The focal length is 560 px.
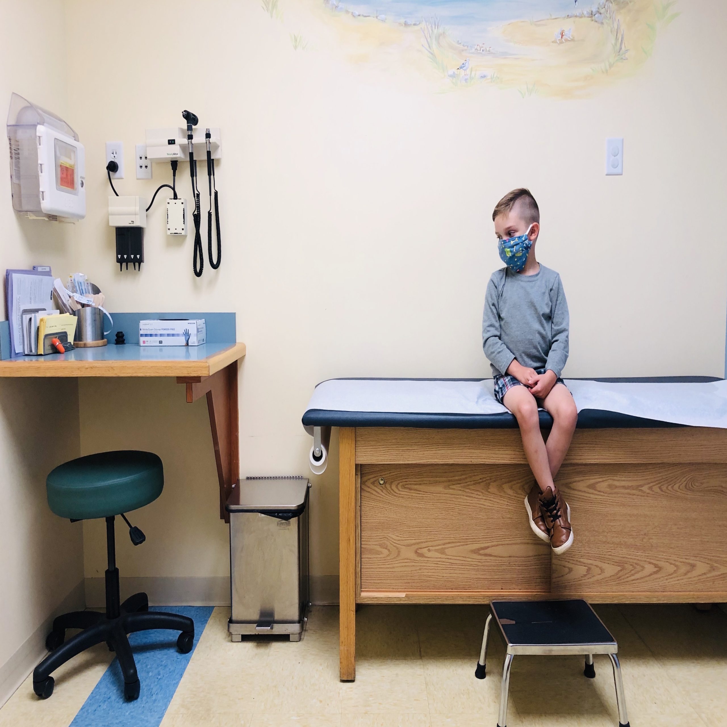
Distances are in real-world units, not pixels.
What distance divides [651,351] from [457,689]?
4.28 ft

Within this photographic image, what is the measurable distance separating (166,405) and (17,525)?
1.95ft

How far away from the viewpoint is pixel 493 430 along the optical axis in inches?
61.1

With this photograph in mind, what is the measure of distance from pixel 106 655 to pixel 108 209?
1.47 meters

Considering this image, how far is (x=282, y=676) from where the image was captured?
164 centimetres

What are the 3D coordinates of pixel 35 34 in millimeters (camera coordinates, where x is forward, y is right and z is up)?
(1748, -1020, 1023)

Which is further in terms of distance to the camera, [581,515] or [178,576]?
[178,576]

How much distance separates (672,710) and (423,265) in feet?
4.88

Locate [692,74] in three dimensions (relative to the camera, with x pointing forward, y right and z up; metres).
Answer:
(1.93, 1.13, 0.99)

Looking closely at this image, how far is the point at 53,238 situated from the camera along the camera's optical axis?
188 cm

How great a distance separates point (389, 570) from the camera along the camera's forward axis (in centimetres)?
162

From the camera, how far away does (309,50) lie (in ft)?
6.32

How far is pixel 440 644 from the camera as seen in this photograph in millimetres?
1792

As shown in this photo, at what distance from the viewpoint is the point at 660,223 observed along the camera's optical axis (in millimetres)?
1972

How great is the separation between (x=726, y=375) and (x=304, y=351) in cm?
151

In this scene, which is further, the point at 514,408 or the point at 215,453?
the point at 215,453

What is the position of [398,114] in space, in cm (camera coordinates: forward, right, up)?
(194, 12, 86)

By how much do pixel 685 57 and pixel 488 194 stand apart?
0.81 m

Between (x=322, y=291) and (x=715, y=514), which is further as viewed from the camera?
(x=322, y=291)

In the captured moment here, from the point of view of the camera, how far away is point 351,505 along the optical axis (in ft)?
5.16

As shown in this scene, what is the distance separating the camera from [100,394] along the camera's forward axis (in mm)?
2055
